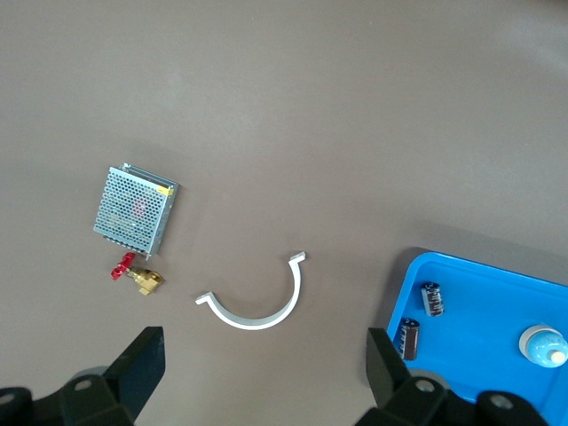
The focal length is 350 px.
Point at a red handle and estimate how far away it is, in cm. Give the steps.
Location: (122, 266)
Endpoints: (113, 279), (133, 253)
Span in pixels = sqrt((133 - 113)^2 + (279 - 253)^2) = 33 px
Physical span: about 5.1 cm
Depth = focal length * physical span / span in pixels = 350 * 5.1 / 33 = 54.1 cm
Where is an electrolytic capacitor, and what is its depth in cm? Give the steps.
Location: (430, 290)
Endpoints: (429, 282), (435, 315)
Span in pixels = sqrt((435 - 429)^2 + (315 - 282)^2) = 34 px
Physical span: about 5.1 cm
Depth = focal length * physical span / span in pixels = 350 * 5.1 / 34 = 52.5 cm
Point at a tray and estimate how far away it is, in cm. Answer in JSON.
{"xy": [468, 345], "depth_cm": 57.5}
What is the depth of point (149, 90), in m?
0.544
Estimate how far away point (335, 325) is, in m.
0.587
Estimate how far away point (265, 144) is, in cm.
54.6
